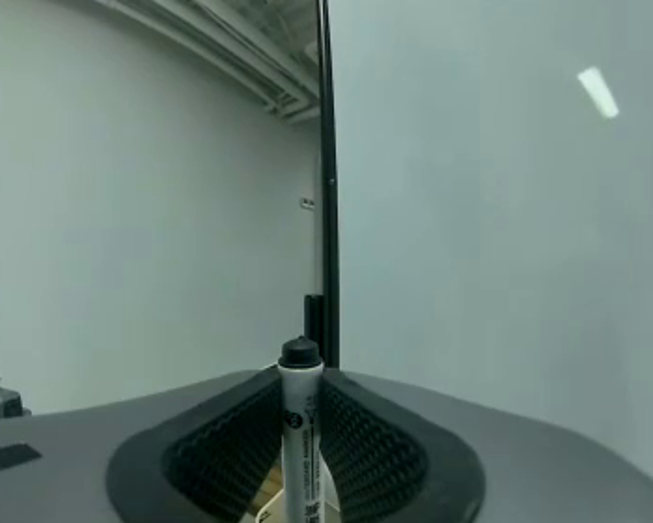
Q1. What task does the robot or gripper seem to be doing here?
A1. It seems to be picking up or carrying a marker.

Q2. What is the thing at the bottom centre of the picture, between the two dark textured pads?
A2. A white marker with a black cap

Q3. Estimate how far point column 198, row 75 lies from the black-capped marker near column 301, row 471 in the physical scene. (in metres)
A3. approx. 2.08 m

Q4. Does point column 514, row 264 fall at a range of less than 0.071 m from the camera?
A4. nope

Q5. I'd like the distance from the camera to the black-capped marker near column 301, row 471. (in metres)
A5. approx. 0.11 m

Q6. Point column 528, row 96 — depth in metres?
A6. approx. 0.15 m

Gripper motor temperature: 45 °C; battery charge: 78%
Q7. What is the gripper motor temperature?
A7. The gripper motor temperature is 45 °C.

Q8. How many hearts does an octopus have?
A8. An octopus has three hearts.

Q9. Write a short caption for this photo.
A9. Gripper holding a black-capped marker

